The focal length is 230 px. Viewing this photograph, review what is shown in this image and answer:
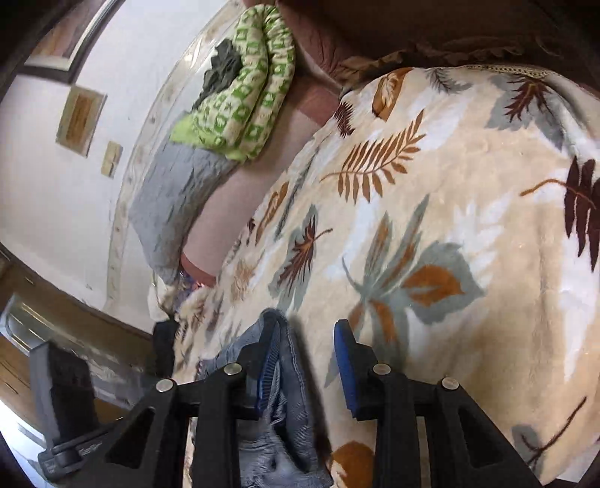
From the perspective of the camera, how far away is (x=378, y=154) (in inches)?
10.58

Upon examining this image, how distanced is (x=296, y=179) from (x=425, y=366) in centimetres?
47.1

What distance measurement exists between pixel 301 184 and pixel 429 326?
1.266 feet

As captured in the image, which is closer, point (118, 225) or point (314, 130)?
point (314, 130)

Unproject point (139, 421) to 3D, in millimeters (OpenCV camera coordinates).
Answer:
(-56, 53, 49)

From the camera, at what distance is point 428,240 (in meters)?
0.163

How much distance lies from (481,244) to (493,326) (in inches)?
2.20

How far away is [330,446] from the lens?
151 mm

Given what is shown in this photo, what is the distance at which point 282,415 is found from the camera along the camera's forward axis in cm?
18.1

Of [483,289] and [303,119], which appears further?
[303,119]

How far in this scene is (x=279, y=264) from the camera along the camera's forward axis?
38.4 cm

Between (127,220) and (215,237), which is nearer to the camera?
(215,237)

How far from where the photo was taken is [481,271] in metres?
0.115

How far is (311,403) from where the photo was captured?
7.61 inches

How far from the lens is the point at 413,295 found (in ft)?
0.516

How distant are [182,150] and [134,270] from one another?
0.880 m

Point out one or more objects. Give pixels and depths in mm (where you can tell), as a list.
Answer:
- white wall [56,187]
- jeans [284,371]: 209 mm
- grey pillow [176,195]: 630 mm

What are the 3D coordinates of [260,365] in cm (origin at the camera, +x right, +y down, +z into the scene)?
(-1.9, 4.2, 8.9)
